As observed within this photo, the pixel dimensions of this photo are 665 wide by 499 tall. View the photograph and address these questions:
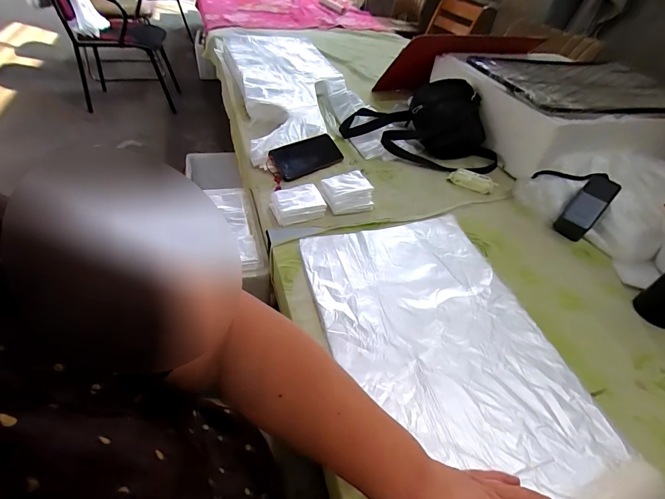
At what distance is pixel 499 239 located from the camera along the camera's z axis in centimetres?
64.7

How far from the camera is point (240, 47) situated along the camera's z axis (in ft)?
4.07

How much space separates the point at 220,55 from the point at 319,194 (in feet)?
3.15

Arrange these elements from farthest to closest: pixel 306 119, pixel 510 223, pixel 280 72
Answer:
1. pixel 280 72
2. pixel 306 119
3. pixel 510 223

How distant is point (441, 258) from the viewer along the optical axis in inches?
23.38

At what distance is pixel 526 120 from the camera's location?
2.451 ft

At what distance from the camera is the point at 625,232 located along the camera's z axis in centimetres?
64.8

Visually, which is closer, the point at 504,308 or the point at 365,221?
the point at 504,308

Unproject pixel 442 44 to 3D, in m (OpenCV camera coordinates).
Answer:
(0.301, -0.562, 0.942)

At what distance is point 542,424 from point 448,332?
14.6cm

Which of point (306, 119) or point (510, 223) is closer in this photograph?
point (510, 223)

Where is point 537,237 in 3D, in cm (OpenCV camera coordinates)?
(39.5, -2.3, 66.2)

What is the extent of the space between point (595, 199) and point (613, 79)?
0.49m

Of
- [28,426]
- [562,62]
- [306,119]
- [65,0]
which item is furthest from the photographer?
[65,0]

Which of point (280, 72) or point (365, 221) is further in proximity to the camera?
point (280, 72)

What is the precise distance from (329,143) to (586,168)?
0.57m

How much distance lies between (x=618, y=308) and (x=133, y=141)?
2.33 meters

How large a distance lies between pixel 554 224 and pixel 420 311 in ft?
1.19

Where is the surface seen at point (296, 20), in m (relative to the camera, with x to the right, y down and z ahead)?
(-0.202, -1.269, 1.907)

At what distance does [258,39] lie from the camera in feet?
4.35

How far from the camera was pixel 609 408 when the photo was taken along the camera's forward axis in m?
0.43

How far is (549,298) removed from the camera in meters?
0.55

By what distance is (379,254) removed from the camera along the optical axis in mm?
589
